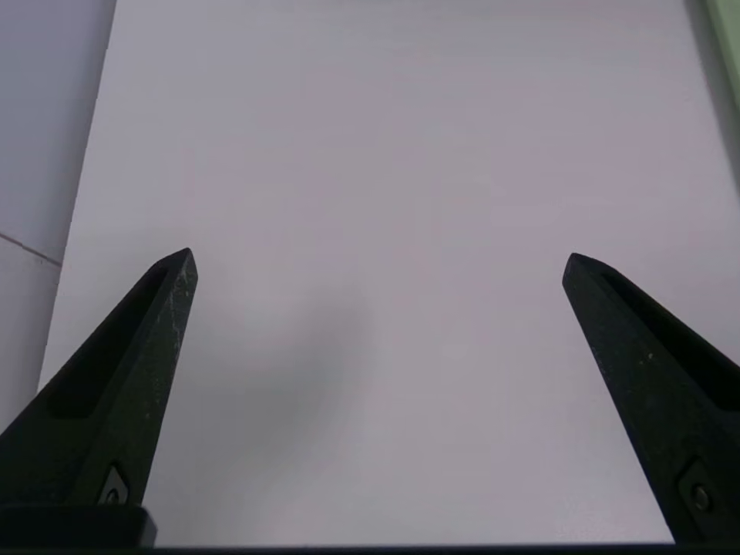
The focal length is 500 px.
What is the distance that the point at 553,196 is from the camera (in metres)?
0.295

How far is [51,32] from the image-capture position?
0.326 metres

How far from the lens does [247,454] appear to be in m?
0.265

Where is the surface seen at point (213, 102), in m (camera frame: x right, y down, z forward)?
(-0.111, -0.123, 0.345)

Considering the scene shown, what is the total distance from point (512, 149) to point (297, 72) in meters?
0.157

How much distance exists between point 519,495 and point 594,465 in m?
0.039

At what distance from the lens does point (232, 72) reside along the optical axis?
1.153 ft

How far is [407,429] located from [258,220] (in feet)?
0.507

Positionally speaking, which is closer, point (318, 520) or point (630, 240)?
point (318, 520)

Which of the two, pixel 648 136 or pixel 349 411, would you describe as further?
pixel 648 136

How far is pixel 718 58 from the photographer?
0.312m

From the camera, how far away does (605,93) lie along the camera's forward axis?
312 mm

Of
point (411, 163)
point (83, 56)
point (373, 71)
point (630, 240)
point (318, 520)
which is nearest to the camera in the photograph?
point (318, 520)

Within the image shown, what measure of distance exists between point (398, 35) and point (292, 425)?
0.876 ft

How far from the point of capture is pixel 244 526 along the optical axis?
0.253 m

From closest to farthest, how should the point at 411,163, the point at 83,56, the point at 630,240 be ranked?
the point at 630,240 → the point at 411,163 → the point at 83,56

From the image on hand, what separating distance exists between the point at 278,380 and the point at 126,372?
0.661ft

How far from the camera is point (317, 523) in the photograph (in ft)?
0.821

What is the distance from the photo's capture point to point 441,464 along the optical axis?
0.254 m

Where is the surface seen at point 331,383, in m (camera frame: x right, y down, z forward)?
(-0.021, 0.058, 0.273)

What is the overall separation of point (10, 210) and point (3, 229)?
0.013 metres

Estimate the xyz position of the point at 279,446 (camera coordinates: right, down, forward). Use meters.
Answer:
(-0.049, 0.091, 0.264)

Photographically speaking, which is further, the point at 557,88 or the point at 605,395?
the point at 557,88
